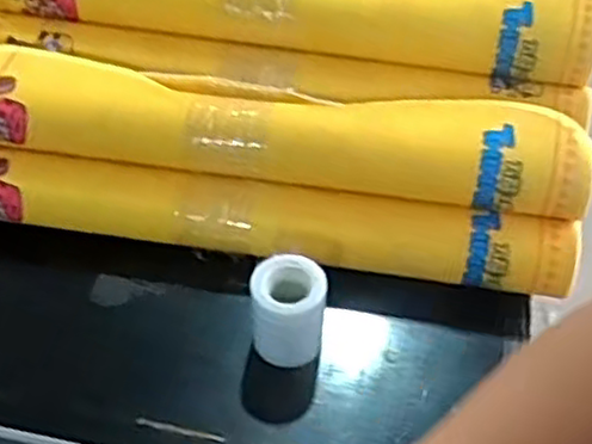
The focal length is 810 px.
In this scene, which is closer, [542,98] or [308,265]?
[308,265]

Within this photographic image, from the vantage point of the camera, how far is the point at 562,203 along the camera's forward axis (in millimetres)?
589

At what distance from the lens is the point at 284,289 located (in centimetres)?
57.1

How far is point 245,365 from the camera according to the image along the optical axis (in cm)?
59.4

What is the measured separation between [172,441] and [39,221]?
223mm

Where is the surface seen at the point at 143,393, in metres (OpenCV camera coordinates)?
(-0.108, 0.122, 0.576)

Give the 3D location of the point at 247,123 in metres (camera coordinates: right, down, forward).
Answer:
(-0.037, -0.076, 0.624)

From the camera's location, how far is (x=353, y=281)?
0.625 meters

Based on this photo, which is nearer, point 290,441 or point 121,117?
point 290,441

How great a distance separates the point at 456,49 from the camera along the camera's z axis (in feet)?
2.136

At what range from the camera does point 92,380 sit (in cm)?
57.7

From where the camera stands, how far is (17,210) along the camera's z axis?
2.136 ft

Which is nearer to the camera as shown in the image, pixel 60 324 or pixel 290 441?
pixel 290 441

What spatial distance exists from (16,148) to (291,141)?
8.74 inches

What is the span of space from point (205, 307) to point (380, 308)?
0.441 ft

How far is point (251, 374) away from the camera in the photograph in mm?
594

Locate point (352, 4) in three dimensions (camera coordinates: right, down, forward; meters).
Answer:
(0.046, -0.178, 0.662)

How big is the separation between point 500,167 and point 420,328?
5.42 inches

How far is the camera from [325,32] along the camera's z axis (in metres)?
0.664

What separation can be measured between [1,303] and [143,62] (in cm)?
23.1

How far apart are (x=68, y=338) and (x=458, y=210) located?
308mm
